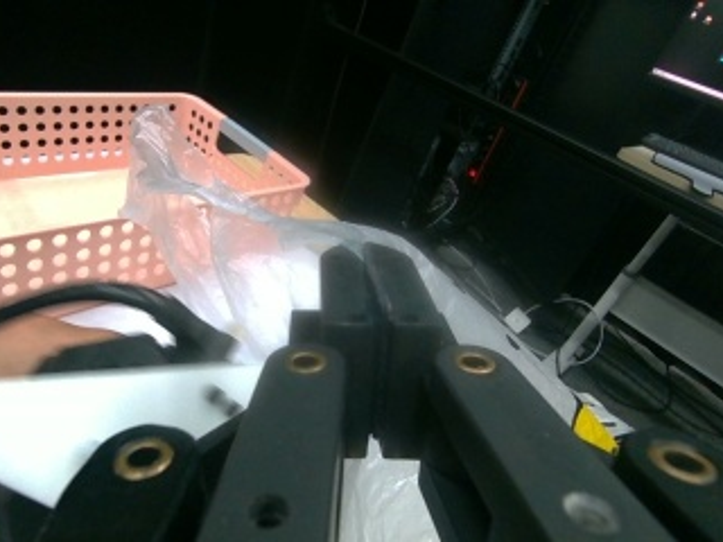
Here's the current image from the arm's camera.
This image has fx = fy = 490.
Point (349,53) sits 134 cm from the camera.
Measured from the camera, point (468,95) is 112 cm away.
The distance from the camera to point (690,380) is 177 cm.
